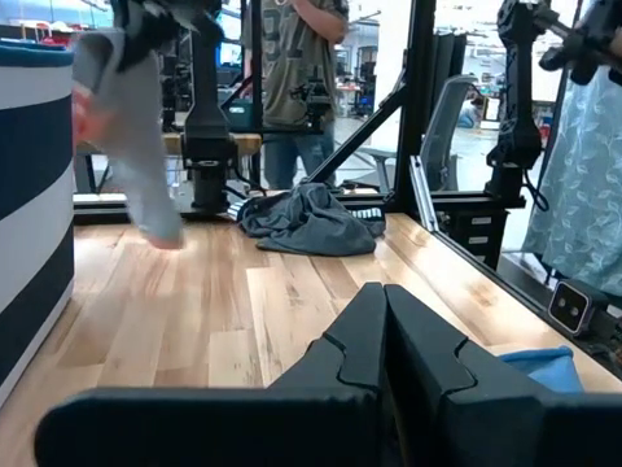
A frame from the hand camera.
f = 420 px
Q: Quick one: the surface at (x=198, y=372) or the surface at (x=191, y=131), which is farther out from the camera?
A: The surface at (x=191, y=131)
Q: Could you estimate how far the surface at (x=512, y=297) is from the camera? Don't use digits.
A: Fifty-four centimetres
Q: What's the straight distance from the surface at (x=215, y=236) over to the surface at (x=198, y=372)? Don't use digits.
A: Thirty-five centimetres
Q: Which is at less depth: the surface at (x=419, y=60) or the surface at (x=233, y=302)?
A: The surface at (x=233, y=302)
